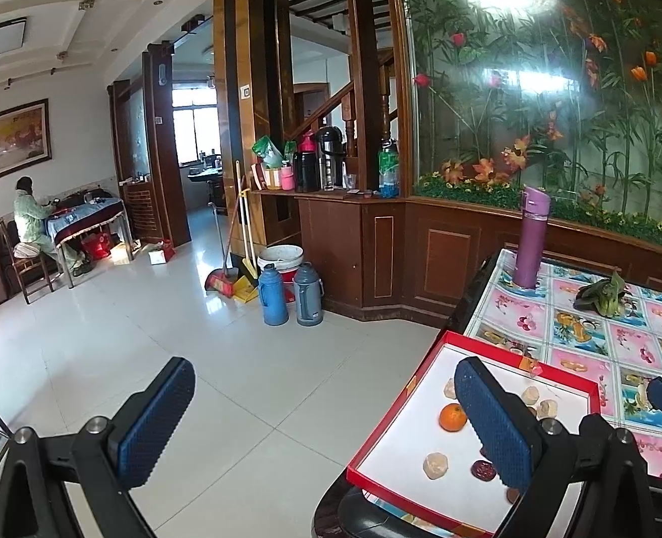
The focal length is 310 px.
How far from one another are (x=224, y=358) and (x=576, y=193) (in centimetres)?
198.3

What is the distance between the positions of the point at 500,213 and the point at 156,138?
10.907ft

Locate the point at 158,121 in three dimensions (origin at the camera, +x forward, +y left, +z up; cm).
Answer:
(275.0, 189.8, 164.7)

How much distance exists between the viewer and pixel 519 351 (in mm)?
420

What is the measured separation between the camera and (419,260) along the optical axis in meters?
1.647

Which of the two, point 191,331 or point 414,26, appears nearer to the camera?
point 414,26

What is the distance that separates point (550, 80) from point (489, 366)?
1.405 meters

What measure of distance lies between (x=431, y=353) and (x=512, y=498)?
0.725 ft

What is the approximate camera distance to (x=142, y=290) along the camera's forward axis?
2303 mm

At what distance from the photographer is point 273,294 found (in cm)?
174.0

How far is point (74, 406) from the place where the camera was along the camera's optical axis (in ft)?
3.475

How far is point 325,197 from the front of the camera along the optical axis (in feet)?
5.335

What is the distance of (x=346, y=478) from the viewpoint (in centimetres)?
27.2

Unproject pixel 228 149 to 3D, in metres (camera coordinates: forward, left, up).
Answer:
(2.035, 0.735, 0.865)

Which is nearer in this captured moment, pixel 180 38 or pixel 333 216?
pixel 333 216

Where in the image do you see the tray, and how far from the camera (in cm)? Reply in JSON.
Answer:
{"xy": [392, 431], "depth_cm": 30.1}

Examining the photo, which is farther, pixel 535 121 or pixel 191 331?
pixel 191 331

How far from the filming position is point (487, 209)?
132.3 centimetres
